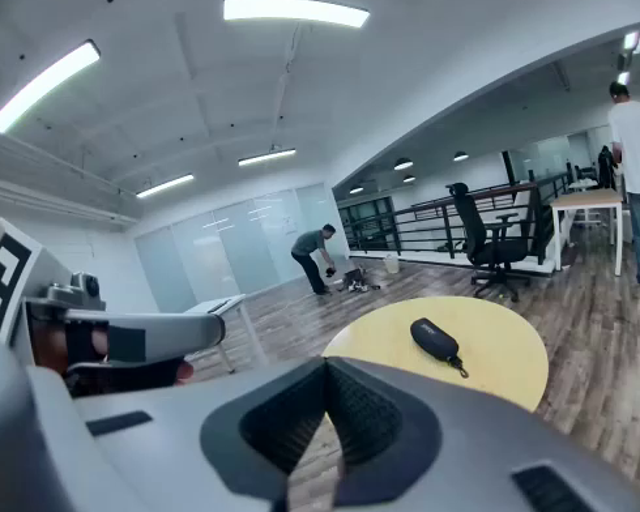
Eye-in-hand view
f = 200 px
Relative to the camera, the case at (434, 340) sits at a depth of 41.5 cm.
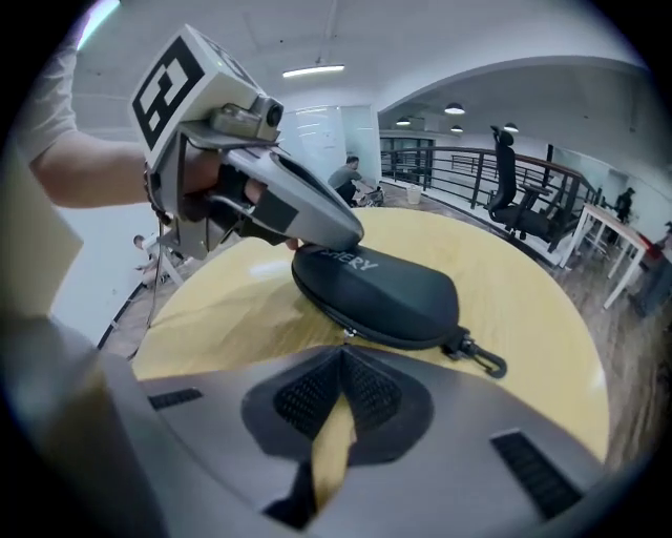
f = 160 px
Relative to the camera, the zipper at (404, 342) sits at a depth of 9.1 cm.
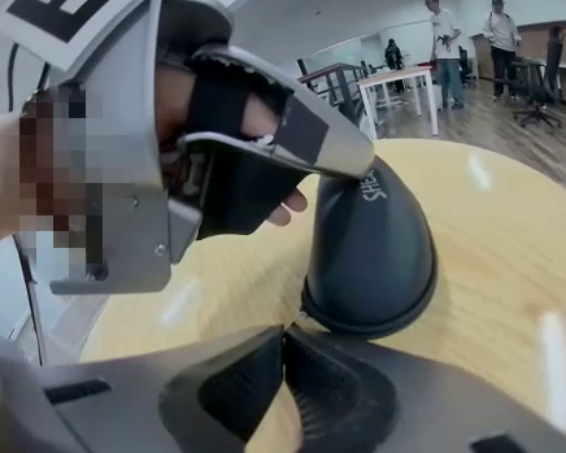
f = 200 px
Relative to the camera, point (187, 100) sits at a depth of 7.0 cm.
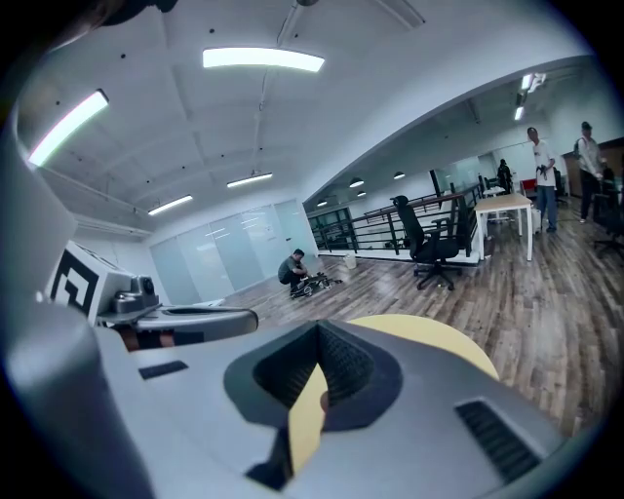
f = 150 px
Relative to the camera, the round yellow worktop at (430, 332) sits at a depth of 33.9 cm.
